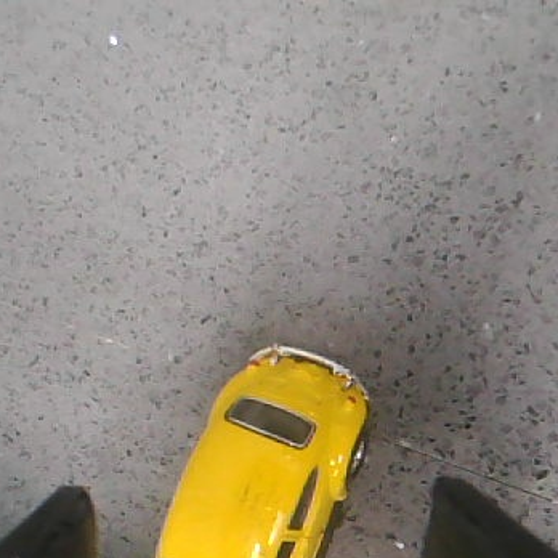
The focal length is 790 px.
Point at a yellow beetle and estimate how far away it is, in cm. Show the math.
Pixel: (281, 444)
Edge pixels: (173, 498), (317, 552)
Apparent size = √((317 − 173)² + (552 − 498)²) = 154 px
Real size ≈ 4.7 cm
Depth = focal length × real size / apparent size = 790 × 4.7 / 154 = 24.1 cm
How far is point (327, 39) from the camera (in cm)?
28.2
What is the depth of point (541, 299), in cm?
24.3
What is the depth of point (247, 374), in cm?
24.9
